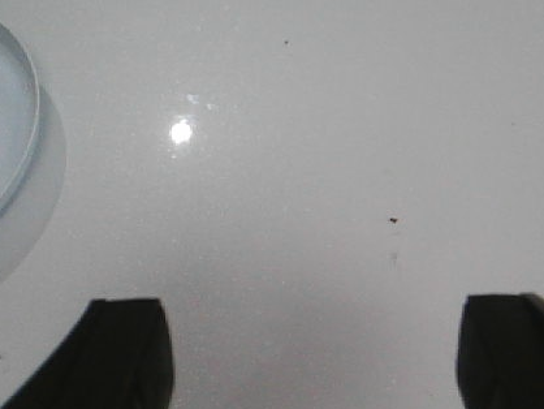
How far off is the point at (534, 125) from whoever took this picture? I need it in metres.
0.353 metres.
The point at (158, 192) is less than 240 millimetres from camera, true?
No.
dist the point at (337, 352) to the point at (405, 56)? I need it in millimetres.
180 millimetres.
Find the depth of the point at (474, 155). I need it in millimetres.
348 millimetres.
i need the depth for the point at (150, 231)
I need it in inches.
13.6 inches.
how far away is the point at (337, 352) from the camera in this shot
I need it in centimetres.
31.1 centimetres.
